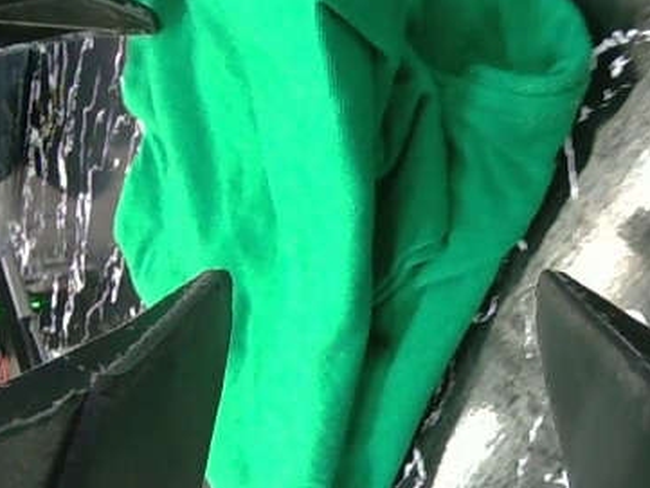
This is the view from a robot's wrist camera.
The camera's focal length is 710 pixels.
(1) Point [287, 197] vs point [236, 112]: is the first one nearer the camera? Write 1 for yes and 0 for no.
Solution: 1
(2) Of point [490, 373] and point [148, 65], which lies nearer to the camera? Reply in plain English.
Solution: Point [490, 373] is closer.
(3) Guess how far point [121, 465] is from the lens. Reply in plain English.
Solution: The camera is 4 inches from point [121, 465].
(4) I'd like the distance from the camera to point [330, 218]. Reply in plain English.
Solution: 7 inches from the camera.
